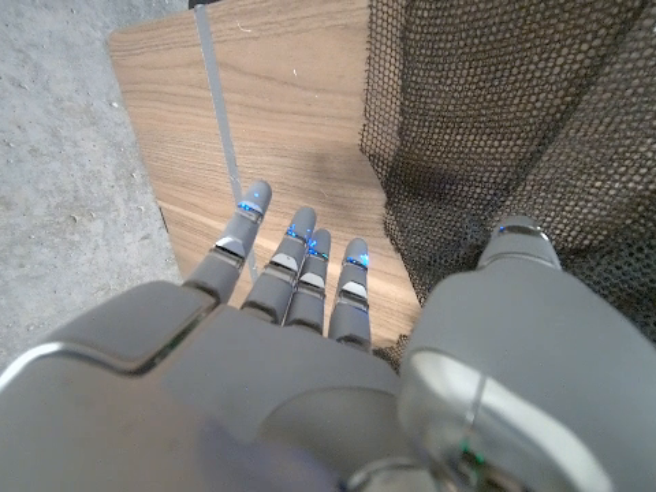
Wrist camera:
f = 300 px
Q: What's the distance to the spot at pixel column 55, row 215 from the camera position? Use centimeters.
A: 41.0
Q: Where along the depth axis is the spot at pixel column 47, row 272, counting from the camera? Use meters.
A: 0.417
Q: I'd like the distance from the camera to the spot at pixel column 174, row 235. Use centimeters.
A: 52.7
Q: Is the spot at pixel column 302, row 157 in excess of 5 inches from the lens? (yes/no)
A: yes
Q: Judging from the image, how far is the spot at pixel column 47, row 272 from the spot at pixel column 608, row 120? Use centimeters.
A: 60.1
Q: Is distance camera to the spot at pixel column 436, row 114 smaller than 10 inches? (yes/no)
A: yes
